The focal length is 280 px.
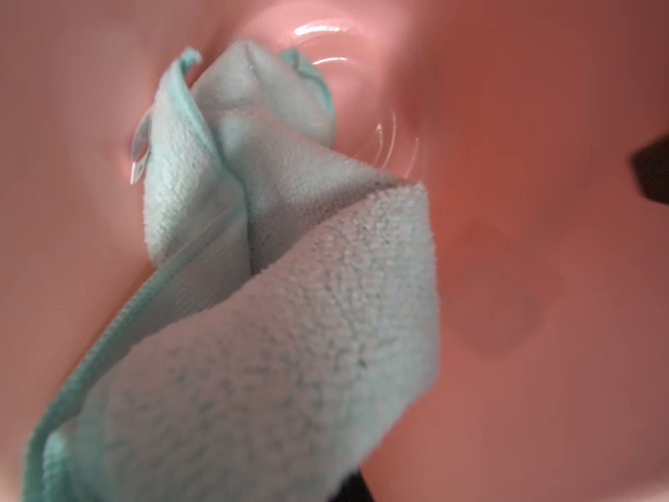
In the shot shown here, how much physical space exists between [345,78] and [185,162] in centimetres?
12.5

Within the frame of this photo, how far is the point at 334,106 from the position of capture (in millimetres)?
181

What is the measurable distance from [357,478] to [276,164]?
3.64 inches

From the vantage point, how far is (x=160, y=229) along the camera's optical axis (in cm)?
10.2

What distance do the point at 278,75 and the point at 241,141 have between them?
0.161 ft

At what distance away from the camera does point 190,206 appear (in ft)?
0.336

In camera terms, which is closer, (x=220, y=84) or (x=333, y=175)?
(x=333, y=175)

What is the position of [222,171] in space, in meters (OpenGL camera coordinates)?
(-0.045, 0.030, -0.107)

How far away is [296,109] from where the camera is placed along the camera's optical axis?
0.140 metres

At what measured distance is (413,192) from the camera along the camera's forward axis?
0.087 metres

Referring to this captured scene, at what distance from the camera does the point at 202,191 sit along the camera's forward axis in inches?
4.07

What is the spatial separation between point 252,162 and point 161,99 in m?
0.040

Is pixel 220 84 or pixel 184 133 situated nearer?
pixel 184 133

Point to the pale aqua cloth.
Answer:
(276,348)

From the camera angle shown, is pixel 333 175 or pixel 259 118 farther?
pixel 259 118

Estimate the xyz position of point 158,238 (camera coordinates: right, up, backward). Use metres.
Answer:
(-0.069, 0.005, -0.102)

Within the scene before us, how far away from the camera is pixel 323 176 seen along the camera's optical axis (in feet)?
0.309

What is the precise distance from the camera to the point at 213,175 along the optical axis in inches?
4.12
